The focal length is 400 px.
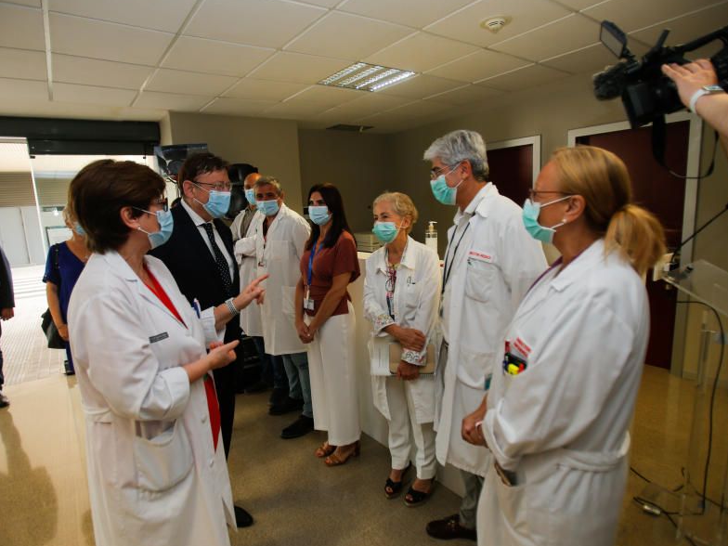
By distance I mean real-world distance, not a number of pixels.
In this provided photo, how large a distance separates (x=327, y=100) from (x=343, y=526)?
4140 mm

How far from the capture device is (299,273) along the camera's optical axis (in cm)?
279

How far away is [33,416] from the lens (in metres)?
3.17

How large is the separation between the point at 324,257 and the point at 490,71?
2789mm

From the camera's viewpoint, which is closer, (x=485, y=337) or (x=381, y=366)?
(x=485, y=337)

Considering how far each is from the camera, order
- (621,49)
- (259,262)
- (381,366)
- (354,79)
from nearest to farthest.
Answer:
(621,49)
(381,366)
(259,262)
(354,79)

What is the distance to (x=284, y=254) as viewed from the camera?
2.78 m

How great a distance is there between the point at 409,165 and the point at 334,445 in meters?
5.05

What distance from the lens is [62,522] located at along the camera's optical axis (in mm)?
2004

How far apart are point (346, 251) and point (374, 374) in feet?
2.26

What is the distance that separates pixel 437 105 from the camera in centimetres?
507

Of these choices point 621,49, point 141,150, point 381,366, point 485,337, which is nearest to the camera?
point 621,49

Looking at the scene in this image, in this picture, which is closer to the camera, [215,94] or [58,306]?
[58,306]

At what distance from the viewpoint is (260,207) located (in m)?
2.86

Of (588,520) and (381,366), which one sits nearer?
(588,520)

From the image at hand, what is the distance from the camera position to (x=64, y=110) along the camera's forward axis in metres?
4.14

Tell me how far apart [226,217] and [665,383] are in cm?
432

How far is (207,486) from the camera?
1.21 metres

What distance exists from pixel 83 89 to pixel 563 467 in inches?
175

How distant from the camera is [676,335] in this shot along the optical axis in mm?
3475

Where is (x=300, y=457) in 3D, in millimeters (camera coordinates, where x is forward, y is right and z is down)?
(2490, -403, 1159)

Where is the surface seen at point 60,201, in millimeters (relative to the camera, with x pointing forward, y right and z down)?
(6544, -5080, -1184)

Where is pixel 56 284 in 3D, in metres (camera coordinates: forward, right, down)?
(2.82, -2.23, 0.09)
